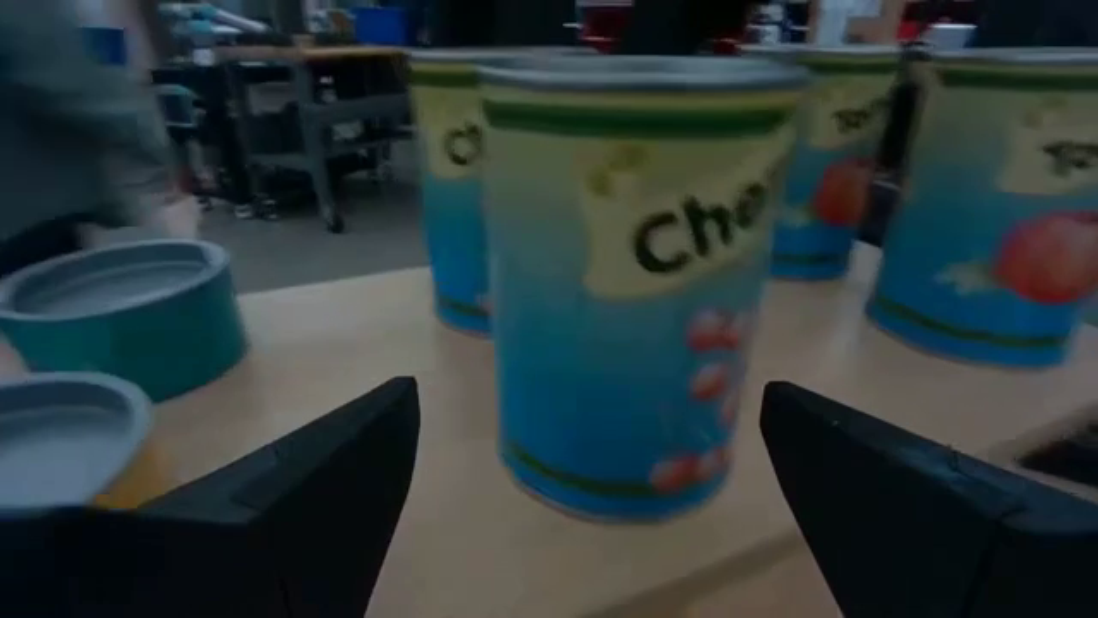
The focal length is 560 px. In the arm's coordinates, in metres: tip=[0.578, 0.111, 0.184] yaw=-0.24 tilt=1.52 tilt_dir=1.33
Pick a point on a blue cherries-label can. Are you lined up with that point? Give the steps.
Blue cherries-label can: at (644, 282)
Going straight down, the gripper lands at: (604, 412)
Gap right in the picture ≈ 0.005 m
Gap up in the picture ≈ 0.001 m
Picture right, in the arm's axes = (cos(yaw), sin(yaw)) = (cos(-0.24), sin(-0.24)) = (0.971, -0.238)
Picture up, in the arm's axes = (-sin(yaw), cos(yaw)) = (0.238, 0.971)
Move = gap right × picture right + gap up × picture up = 0.005 × (0.971, -0.238) + 0.001 × (0.238, 0.971) = (0.005, 0.000) m
New position = tip + move = (0.578, 0.111) + (0.005, 0.000) = (0.583, 0.111) m
Length of the move = √(0.005² + 0.000²) = 0.005 m
Lined up (within 0.02 m)? 0.005 < 0.02, so yes
